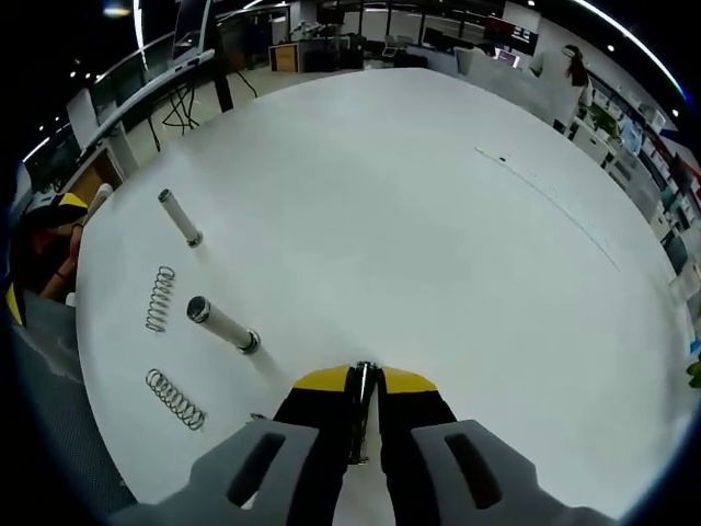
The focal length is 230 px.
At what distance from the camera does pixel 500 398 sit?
11.3cm

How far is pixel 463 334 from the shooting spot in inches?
5.39

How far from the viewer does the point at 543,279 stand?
16.0 centimetres

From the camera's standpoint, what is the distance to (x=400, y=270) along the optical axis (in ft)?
0.528

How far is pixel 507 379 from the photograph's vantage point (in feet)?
0.390

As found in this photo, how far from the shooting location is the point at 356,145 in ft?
0.817

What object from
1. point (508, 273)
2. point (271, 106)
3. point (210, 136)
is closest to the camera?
point (508, 273)

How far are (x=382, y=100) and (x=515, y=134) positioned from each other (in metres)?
0.281

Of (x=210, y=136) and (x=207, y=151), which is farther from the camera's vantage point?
(x=210, y=136)

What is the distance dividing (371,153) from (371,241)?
0.126 m

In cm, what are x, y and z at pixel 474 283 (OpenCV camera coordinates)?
(8.6, 1.2, 15.7)

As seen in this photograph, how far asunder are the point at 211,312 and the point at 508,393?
0.583 ft

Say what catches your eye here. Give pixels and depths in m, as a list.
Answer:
- thin metal pin (360,416): 0.106 m
- white table (439,196): 0.205 m

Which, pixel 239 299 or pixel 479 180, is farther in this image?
pixel 479 180

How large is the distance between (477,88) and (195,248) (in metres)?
0.928

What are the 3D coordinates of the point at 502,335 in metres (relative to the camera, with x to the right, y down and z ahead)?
(0.100, 0.048, 0.135)

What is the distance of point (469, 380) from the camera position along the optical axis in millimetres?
121

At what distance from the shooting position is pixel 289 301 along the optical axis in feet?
0.479
